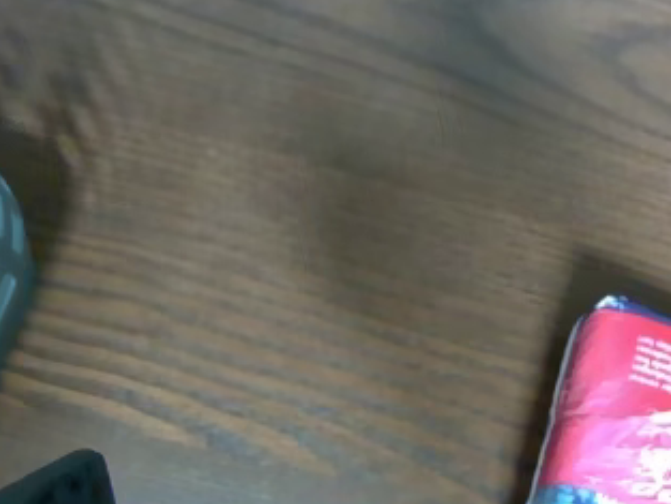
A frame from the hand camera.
Between pixel (x=58, y=211) and pixel (x=466, y=119), how far is it in cm? 20.6
What depth would a depth sensor at the camera report for pixel (x=612, y=282) in cm? 33.9
Depth reading at pixel (x=404, y=58) in cm? 37.5
How far is pixel (x=58, y=211) from me, looking through this camera in cm? 35.2
